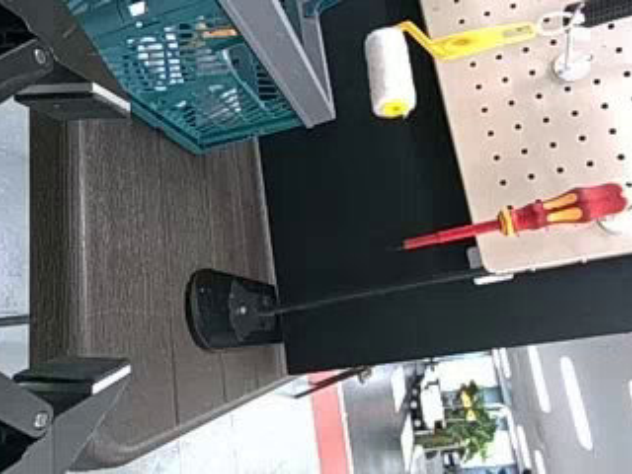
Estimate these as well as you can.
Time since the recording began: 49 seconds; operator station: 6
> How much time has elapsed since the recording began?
A total of 49 seconds has elapsed since the recording began.
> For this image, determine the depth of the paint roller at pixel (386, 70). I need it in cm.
41.1
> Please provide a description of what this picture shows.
The picture, seen sideways, shows a red and yellow screwdriver and a paint roller hanging from a perforated board above a brown work surface that holds a teal plastic crate, with dark gripper fingers at the edge of the view.
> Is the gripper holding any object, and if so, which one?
The gripper does not appear to be holding anything.
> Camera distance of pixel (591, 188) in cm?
34.5
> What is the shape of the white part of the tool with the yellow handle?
The white part is cylindrical.
